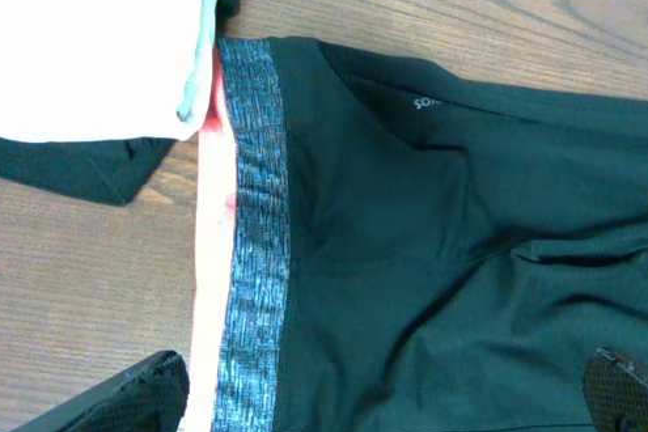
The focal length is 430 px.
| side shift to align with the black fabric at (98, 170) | left by 7.4 in |
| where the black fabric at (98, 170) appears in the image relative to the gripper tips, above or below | above |
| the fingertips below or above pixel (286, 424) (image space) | above |
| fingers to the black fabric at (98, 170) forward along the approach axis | 7.5 in |
